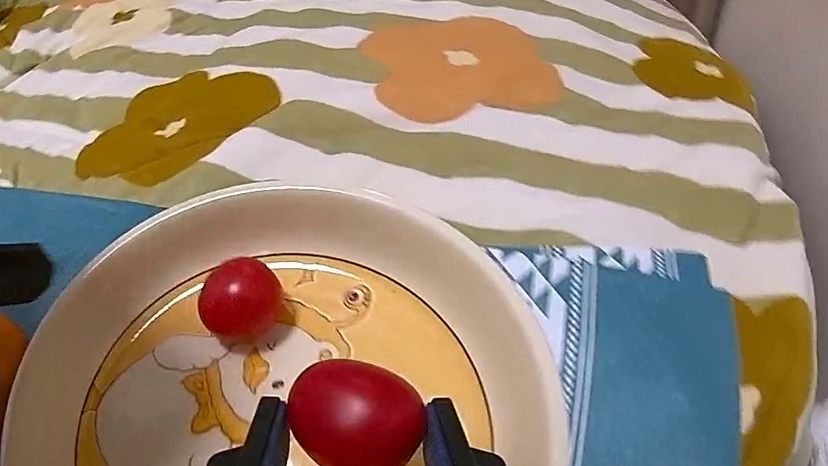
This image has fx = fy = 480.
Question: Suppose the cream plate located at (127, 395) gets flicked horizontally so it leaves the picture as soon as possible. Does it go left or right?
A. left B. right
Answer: A

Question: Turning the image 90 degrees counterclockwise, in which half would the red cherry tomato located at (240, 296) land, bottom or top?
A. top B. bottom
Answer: B

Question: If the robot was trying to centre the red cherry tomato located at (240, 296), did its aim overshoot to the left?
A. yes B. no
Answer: B

